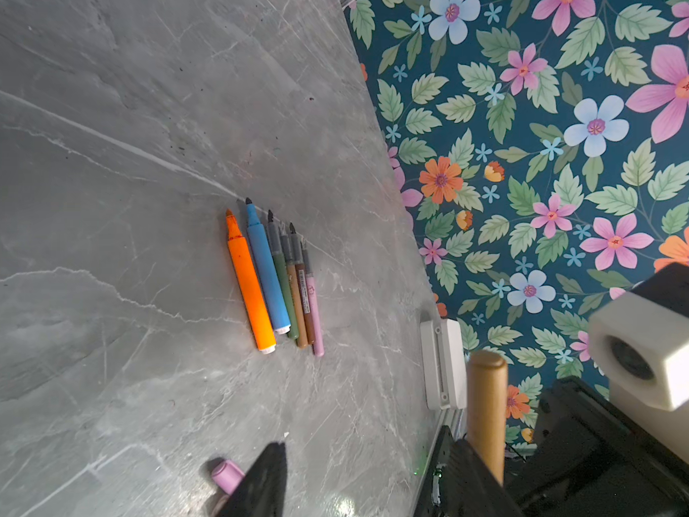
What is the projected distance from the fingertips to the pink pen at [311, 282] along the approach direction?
approximately 26.1 centimeters
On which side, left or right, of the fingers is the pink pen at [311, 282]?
left
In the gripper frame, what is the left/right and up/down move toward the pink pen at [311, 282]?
left 6.1 centimeters / down 9.2 centimeters
